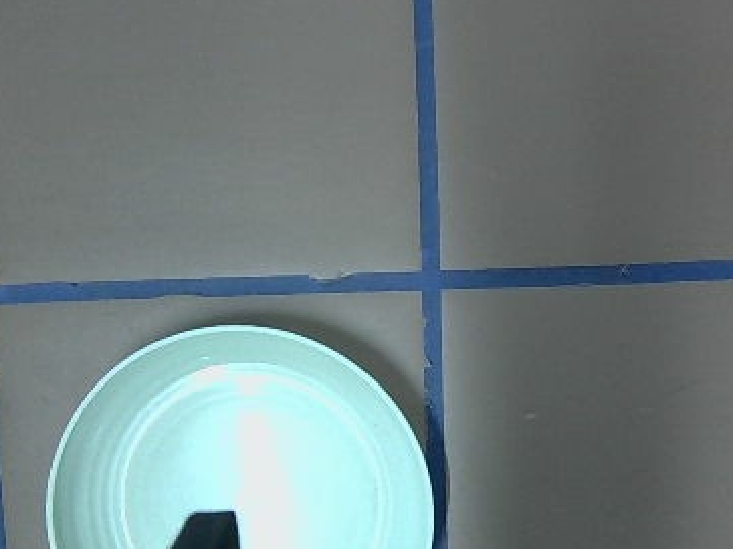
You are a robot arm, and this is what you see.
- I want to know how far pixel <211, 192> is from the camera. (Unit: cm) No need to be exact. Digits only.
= 49
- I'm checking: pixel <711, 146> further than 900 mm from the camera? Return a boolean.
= False
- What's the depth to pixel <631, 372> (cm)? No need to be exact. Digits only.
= 48
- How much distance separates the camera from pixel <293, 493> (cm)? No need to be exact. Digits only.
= 50
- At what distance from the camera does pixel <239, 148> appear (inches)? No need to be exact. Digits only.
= 19
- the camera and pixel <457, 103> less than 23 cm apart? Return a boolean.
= False
